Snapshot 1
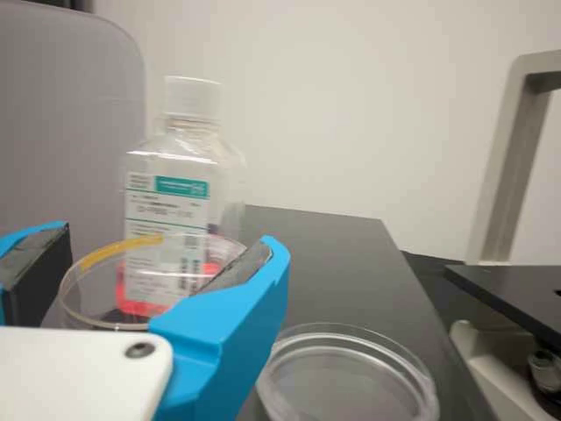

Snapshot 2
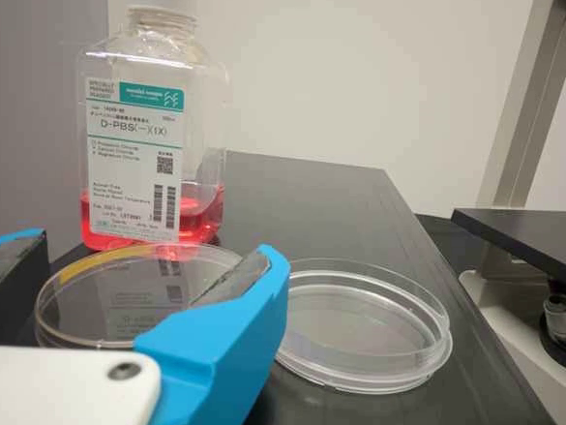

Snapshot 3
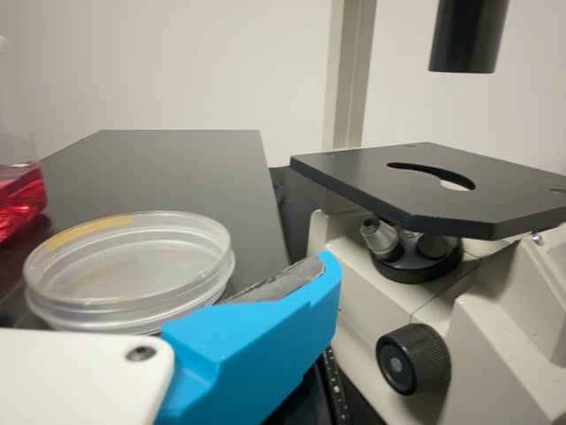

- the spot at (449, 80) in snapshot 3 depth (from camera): 39 in
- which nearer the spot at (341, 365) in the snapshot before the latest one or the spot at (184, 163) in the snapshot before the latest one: The spot at (341, 365) in the snapshot before the latest one
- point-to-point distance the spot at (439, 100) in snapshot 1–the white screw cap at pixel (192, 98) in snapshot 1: 35 in
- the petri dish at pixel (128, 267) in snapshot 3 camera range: 8 in
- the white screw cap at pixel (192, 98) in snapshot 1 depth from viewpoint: 10 in
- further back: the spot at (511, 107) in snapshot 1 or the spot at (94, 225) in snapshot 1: The spot at (511, 107) in snapshot 1
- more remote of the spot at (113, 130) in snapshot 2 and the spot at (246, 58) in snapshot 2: The spot at (246, 58) in snapshot 2
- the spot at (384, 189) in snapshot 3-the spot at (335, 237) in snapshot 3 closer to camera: The spot at (384, 189) in snapshot 3
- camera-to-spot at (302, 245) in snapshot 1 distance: 19 in
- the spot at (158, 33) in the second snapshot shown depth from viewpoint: 9 in
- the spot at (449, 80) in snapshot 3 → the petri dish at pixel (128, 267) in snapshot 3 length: 39 in
